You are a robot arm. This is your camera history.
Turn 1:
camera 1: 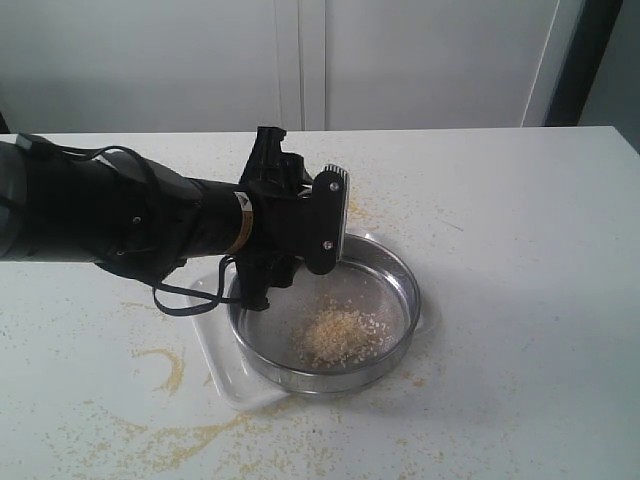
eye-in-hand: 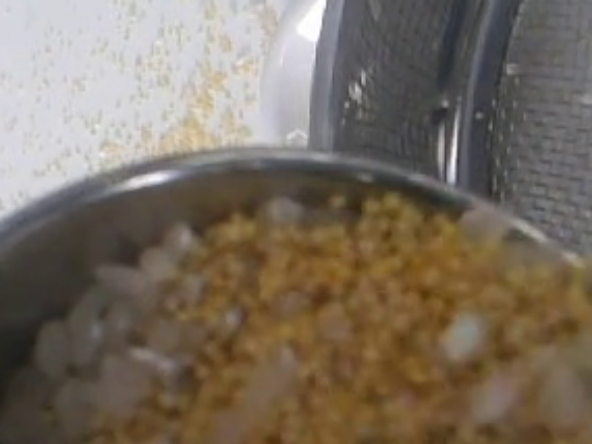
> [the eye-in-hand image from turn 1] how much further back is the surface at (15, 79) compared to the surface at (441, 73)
Roughly 0.194 m
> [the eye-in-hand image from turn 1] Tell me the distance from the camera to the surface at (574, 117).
Roughly 0.222 m
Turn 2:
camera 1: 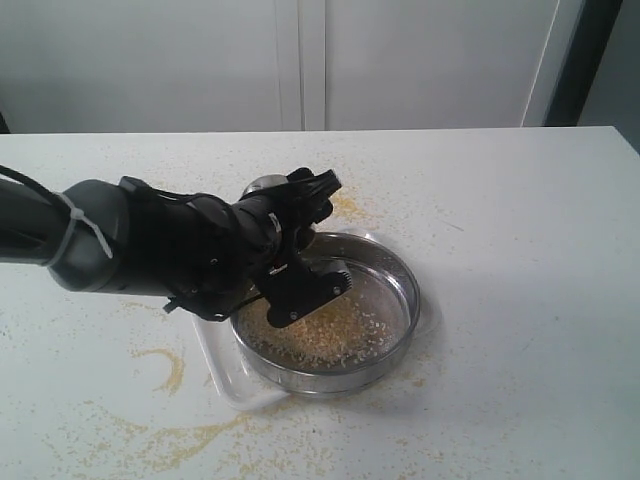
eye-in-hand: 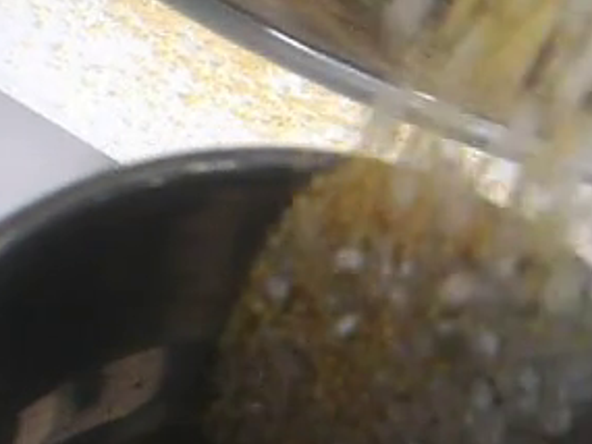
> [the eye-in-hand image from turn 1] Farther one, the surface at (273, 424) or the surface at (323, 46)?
The surface at (323, 46)
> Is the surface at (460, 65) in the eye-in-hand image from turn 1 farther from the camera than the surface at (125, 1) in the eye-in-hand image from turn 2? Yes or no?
No
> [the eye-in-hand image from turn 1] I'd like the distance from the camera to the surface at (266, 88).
Roughly 0.294 m
